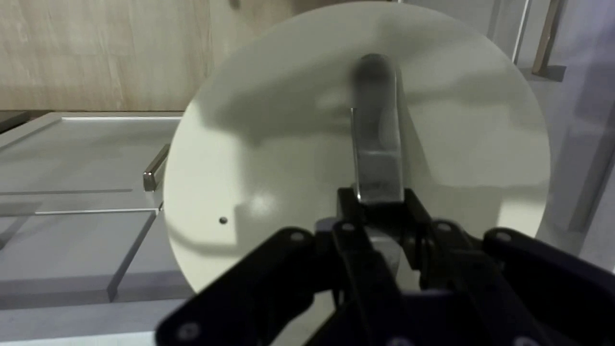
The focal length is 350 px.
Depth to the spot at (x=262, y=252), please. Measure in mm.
111
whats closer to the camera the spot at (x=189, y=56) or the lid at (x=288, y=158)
lid at (x=288, y=158)
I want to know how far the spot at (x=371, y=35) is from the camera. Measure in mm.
155
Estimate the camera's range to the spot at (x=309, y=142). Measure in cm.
16.8
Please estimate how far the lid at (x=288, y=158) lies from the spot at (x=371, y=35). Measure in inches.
2.6
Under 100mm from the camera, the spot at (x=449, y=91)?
No.
